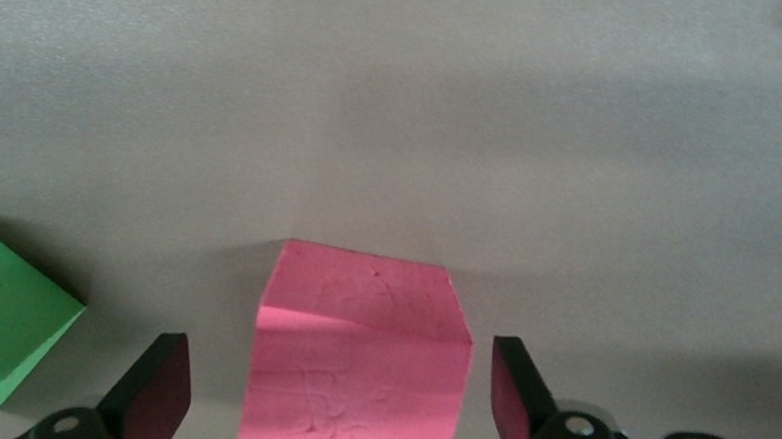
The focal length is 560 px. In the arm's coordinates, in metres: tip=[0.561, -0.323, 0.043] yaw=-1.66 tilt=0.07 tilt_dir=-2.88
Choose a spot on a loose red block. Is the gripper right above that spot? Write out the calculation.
Loose red block: pixel (357, 386)
Where the gripper would land: (339, 371)
Error right in the picture: about 0.005 m
Error up in the picture: about 0.000 m
Picture right, in the arm's axes = (cos(yaw), sin(yaw)) = (cos(-1.66), sin(-1.66)) = (-0.089, -0.996)
Picture up, in the arm's axes = (-sin(yaw), cos(yaw)) = (0.996, -0.089)
Move = error right * picture right + error up * picture up = 0.005 * (-0.089, -0.996) + 0.000 * (0.996, -0.089) = (0.000, -0.005) m
New position = tip + move = (0.561, -0.323) + (0.000, -0.005) = (0.561, -0.328) m
Length of the move = sqrt(0.000^2 + (-0.005)^2) = 0.005 m
Lined up (within 0.02 m)? 0.005 < 0.02, so yes
